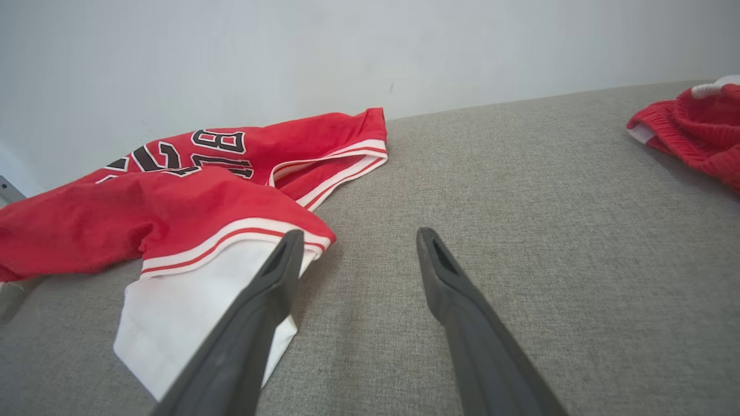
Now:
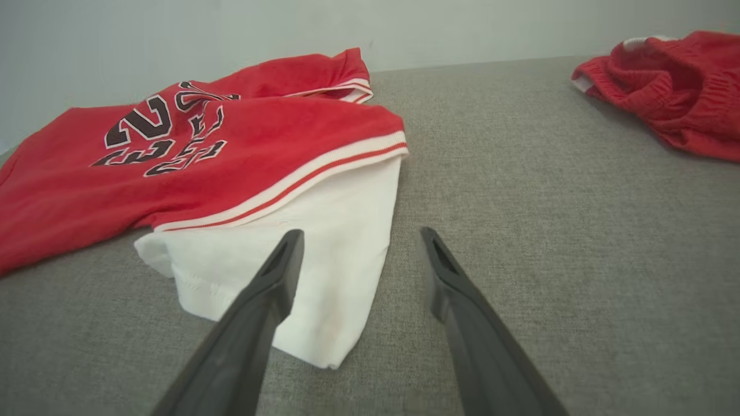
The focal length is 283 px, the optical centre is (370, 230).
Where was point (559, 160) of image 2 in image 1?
[631, 244]
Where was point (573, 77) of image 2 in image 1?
[629, 126]
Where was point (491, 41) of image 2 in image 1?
[519, 74]
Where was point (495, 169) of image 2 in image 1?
[553, 259]
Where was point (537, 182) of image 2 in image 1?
[609, 278]
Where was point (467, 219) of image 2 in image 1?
[527, 335]
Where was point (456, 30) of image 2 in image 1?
[481, 66]
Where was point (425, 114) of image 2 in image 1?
[459, 180]
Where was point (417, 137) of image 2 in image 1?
[453, 211]
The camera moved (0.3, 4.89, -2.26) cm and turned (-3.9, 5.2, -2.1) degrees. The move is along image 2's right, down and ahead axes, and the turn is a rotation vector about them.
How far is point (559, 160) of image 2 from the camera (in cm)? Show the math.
Match in image 1: (631, 244)
Lens distortion: too large to triangulate
Depth ≈ 18.5 cm
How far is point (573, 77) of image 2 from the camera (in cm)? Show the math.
Match in image 1: (629, 126)
Lens distortion: too large to triangulate
Depth ≈ 24.6 cm
